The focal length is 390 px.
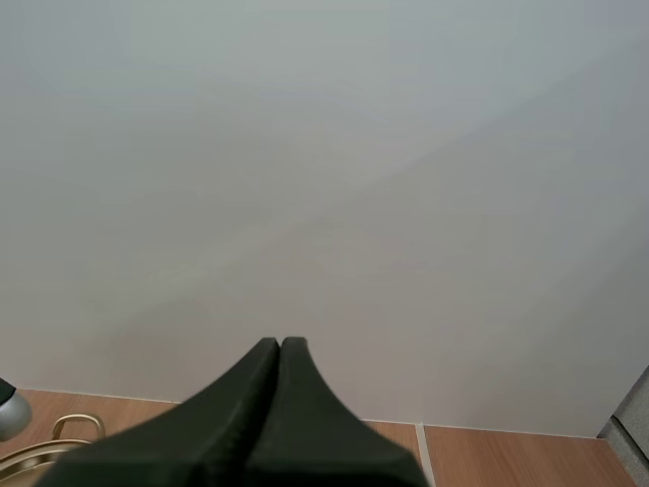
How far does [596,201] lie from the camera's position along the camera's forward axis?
1.226 ft

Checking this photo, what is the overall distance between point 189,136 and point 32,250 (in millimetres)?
236

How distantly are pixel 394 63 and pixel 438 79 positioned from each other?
1.53 inches

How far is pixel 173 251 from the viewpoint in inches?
16.53

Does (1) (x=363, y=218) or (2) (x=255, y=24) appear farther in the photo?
(1) (x=363, y=218)

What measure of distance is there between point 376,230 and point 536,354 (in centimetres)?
26.8

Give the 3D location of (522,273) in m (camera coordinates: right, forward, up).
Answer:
(0.209, 0.418, -0.028)

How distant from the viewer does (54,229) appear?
1.354ft

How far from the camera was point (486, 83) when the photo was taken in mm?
324

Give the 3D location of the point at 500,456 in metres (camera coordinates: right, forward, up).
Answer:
(0.231, 0.519, -0.278)

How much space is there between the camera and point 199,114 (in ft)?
1.131

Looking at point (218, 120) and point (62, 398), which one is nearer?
point (218, 120)

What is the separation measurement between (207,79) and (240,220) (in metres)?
0.134

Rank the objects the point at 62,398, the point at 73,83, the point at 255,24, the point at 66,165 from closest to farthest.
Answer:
the point at 255,24
the point at 73,83
the point at 66,165
the point at 62,398

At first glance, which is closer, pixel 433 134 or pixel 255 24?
pixel 255 24

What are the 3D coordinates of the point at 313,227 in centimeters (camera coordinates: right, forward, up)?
(-1.3, 39.8, 2.0)

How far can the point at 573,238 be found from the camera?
0.395m

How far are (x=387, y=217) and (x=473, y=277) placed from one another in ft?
0.394

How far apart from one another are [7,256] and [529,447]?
0.694 m

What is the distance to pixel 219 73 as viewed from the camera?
327mm

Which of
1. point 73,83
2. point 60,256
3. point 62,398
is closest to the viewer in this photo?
point 73,83

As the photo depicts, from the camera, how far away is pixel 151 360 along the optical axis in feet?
1.674

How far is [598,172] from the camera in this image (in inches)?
14.13
